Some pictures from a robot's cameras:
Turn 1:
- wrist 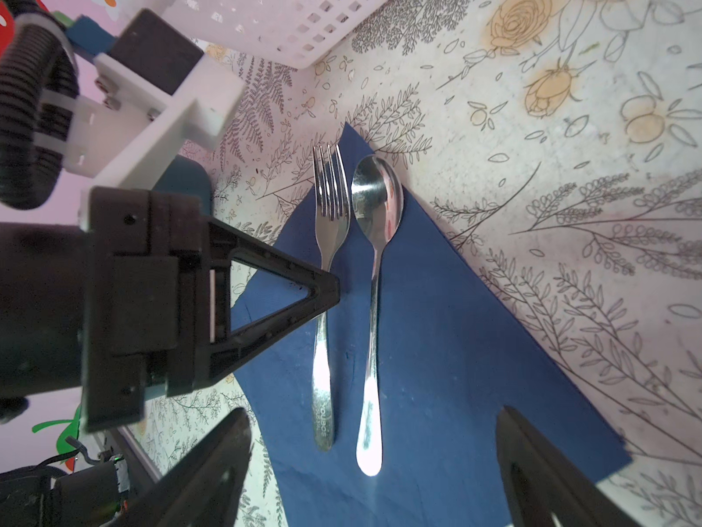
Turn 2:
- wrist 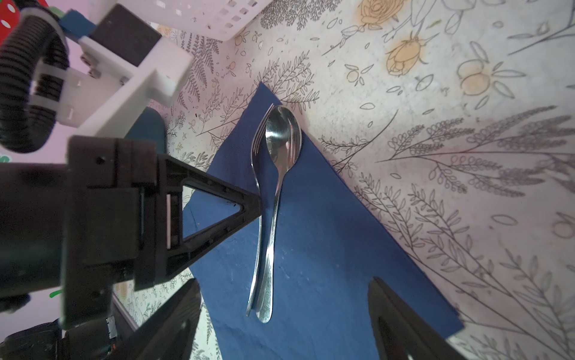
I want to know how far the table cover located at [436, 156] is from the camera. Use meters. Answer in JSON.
{"value_m": 0.107}
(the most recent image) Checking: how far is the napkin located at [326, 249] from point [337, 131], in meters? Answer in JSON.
{"value_m": 0.077}
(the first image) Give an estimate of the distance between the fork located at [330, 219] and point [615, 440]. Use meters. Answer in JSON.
{"value_m": 0.168}
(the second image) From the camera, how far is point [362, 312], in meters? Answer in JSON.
{"value_m": 0.122}
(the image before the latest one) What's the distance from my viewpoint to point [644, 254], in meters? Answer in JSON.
{"value_m": 0.097}
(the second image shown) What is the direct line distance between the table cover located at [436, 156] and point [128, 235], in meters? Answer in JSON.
{"value_m": 0.148}
